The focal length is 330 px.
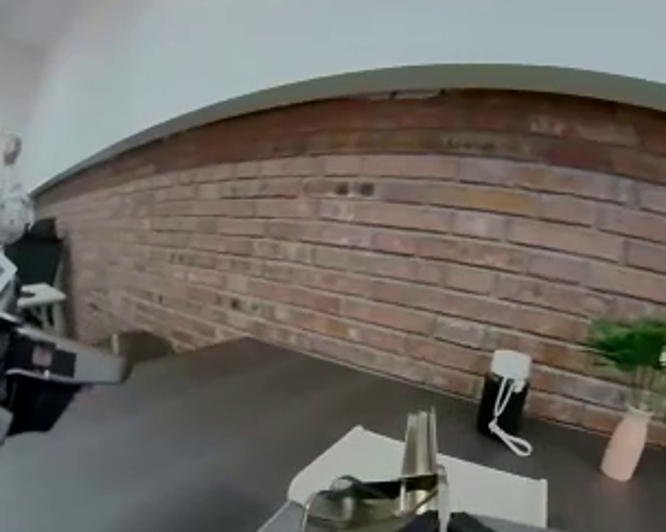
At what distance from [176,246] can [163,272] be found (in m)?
0.153

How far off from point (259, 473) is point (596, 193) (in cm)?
75.9

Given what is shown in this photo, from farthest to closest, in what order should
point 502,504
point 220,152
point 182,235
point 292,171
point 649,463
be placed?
point 182,235 > point 220,152 > point 292,171 > point 649,463 > point 502,504

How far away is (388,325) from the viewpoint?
0.779m

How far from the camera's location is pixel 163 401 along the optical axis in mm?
603

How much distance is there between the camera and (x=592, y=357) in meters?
0.493

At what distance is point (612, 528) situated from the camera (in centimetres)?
22.7

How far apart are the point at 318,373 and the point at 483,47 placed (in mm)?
767

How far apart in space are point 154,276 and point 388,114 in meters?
1.178

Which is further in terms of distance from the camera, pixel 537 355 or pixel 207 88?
pixel 207 88

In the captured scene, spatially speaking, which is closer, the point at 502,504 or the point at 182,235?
the point at 502,504

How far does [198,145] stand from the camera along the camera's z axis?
127.4 cm

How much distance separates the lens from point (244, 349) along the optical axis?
3.078 ft

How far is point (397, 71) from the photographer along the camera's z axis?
657mm

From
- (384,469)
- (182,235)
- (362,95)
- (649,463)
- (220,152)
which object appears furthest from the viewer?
(182,235)

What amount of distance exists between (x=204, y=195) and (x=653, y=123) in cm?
129.8

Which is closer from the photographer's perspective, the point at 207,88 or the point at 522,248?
the point at 522,248

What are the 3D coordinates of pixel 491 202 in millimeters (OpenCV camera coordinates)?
(318, -146, 644)

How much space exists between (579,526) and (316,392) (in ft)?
1.787

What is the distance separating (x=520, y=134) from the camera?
2.015ft

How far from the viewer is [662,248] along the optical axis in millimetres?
429

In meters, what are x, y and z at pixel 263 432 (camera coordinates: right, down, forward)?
(-0.127, 0.264, 0.516)

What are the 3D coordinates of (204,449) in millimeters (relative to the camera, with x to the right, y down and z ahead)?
(-208, 259, 459)
